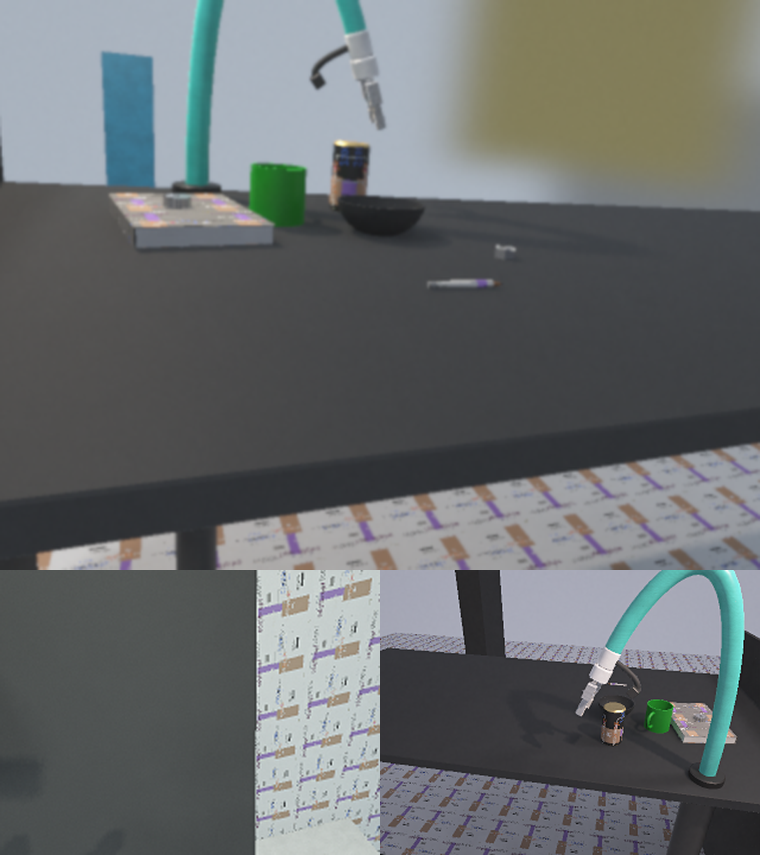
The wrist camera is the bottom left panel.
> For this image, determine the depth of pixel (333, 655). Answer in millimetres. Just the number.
1396
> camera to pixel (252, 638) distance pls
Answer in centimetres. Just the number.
24.2
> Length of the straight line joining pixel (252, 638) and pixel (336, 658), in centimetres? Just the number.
125.9
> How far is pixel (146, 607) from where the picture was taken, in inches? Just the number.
8.4
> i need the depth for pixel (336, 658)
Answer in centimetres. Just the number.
140.5
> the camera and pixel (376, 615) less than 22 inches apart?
no
